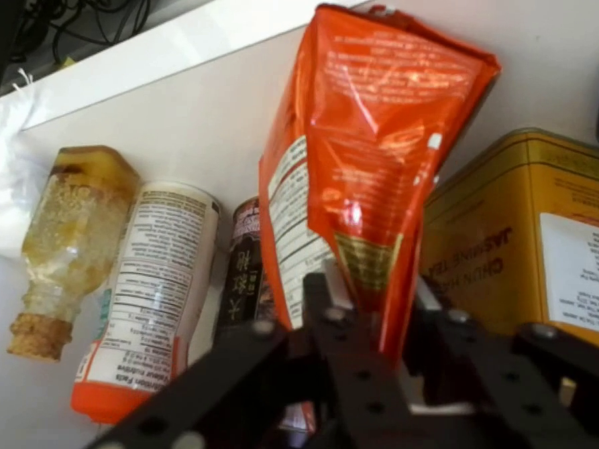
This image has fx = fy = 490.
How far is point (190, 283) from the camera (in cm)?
28.1
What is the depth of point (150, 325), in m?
0.264
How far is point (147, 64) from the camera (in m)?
0.232
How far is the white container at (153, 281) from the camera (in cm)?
27.0
